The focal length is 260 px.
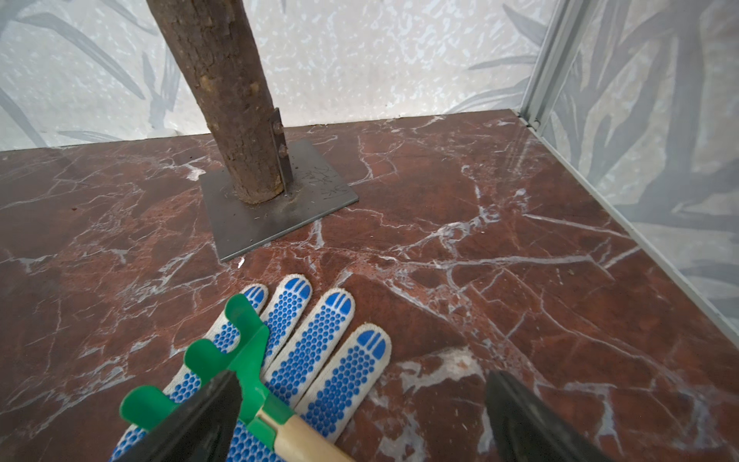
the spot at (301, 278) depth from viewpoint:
8.2 in
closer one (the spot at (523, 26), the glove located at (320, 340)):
the glove located at (320, 340)
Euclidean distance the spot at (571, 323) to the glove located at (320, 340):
6.9 in
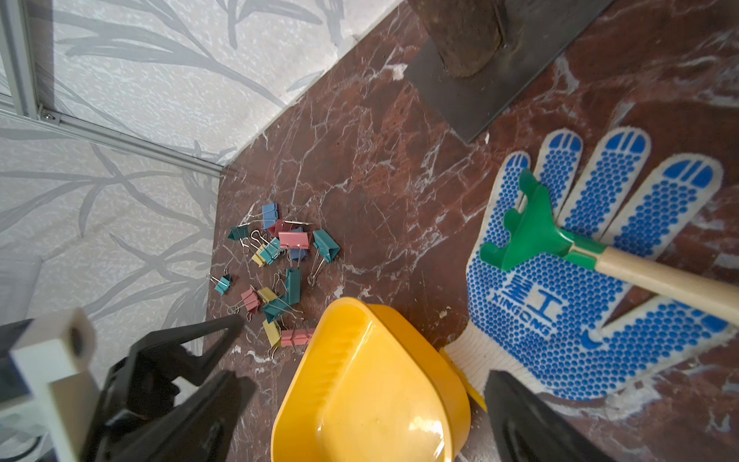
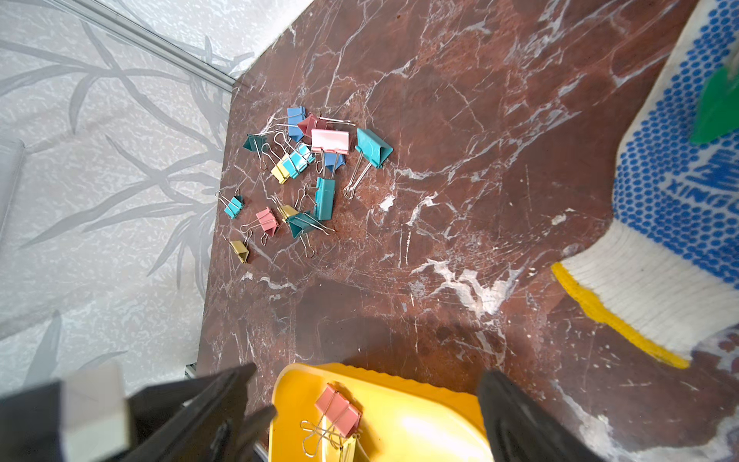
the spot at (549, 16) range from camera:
8.2 in
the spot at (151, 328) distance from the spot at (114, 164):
14.3 in
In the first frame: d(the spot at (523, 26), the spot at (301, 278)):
17.1 in
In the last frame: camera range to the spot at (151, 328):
24.5 in
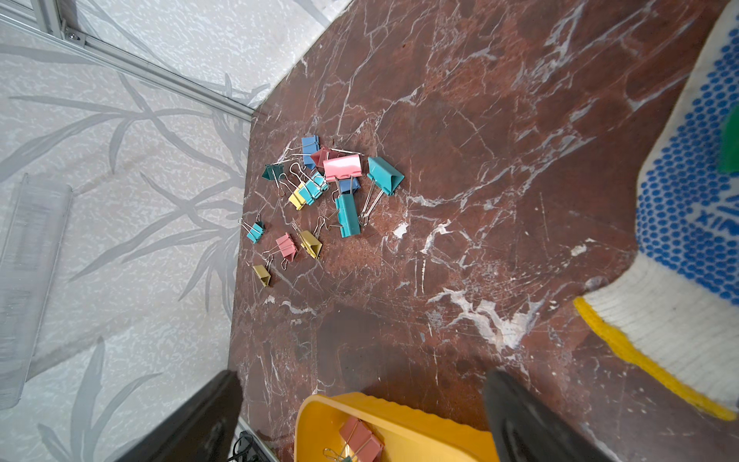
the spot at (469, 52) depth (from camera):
10.2 in
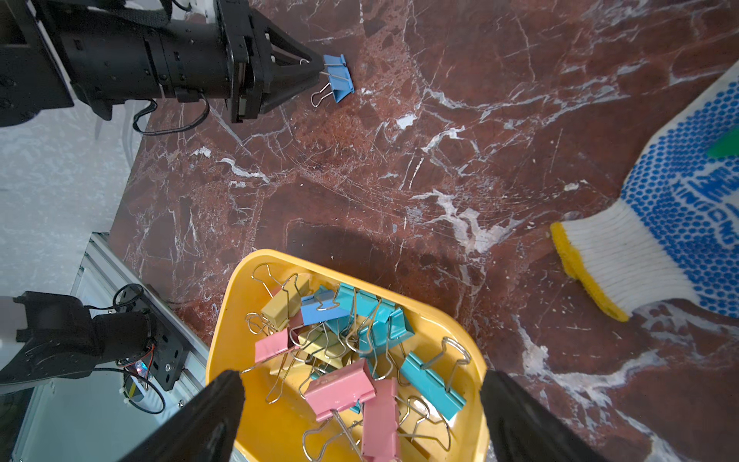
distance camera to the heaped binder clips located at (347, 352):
9.6 in
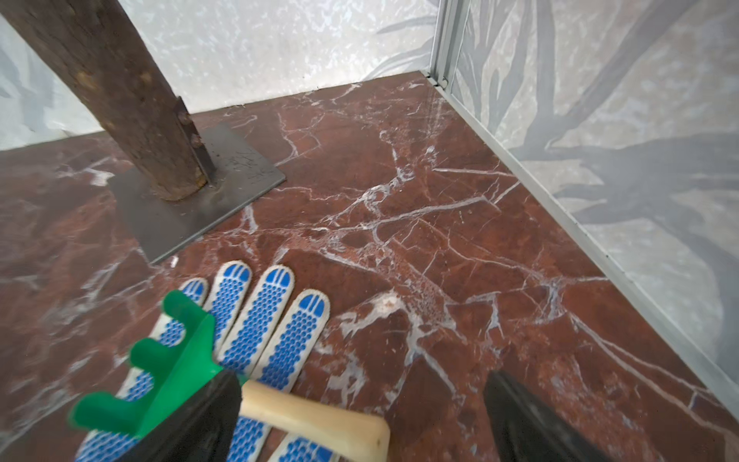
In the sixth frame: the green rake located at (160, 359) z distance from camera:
6.3 in
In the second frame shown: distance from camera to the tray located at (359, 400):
12.2 in
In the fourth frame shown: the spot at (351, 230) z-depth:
13.2 in
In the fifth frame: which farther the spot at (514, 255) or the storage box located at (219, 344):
the storage box located at (219, 344)
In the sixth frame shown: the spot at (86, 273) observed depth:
8.9 in
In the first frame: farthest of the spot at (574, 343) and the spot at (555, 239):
the spot at (555, 239)
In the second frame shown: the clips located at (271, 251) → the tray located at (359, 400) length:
11.3 in
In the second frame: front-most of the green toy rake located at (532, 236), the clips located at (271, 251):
the green toy rake
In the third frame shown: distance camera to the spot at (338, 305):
12.9 in
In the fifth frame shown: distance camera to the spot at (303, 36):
14.2 in
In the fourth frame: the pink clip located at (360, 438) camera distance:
11.0 in
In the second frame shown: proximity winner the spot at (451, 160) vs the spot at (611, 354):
the spot at (611, 354)
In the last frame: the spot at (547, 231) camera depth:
9.3 in
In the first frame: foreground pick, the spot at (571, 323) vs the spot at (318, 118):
the spot at (571, 323)
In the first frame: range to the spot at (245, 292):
8.0 in
